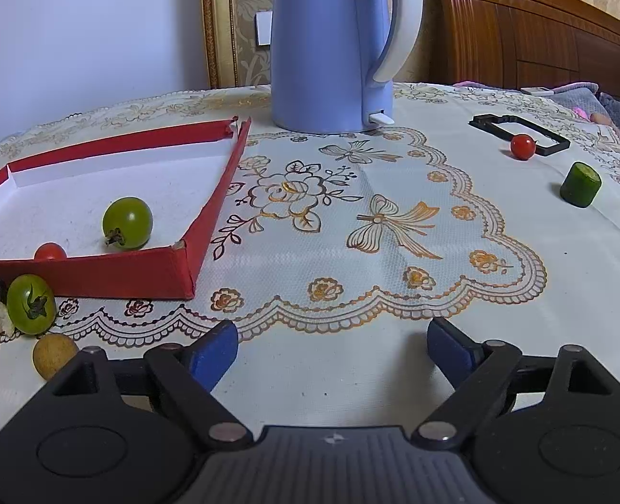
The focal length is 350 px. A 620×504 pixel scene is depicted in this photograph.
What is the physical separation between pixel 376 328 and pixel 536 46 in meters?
1.208

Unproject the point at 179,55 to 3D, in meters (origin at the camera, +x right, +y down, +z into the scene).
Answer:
(-0.359, -0.520, 0.813)

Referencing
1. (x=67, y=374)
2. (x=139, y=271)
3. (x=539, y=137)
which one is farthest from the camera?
(x=539, y=137)

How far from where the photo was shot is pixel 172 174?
300 mm

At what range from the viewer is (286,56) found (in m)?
0.342

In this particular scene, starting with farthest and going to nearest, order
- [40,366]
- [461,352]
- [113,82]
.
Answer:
[113,82] → [40,366] → [461,352]

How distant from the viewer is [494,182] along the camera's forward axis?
0.276 m

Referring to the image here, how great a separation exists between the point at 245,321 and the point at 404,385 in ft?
0.266

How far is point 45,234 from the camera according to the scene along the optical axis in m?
0.240

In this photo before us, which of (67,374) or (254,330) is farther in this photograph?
(254,330)

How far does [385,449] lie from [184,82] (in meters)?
1.012

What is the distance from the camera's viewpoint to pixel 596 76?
0.946 metres

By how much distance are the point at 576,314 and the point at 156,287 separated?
229mm

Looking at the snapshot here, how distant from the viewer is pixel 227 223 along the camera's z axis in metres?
0.241

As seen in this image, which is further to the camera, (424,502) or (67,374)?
(67,374)

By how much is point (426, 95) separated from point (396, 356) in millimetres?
484

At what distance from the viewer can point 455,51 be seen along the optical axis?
0.809m

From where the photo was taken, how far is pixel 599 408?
4.9 cm

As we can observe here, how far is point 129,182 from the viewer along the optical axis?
0.296 meters

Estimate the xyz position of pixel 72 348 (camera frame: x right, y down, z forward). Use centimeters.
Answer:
(-11.3, 4.6, 13.9)

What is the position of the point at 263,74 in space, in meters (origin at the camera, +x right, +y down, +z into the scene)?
(-0.122, -0.446, 0.827)

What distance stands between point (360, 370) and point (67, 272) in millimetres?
164
